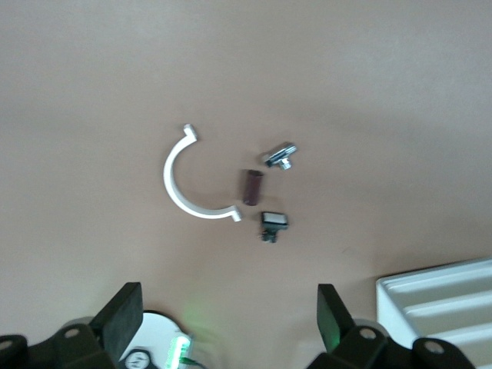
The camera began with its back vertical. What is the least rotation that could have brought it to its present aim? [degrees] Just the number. 67
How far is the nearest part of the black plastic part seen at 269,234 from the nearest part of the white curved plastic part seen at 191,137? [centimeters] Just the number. 4.1
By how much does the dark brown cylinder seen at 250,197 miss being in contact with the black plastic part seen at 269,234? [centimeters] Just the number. 3.2
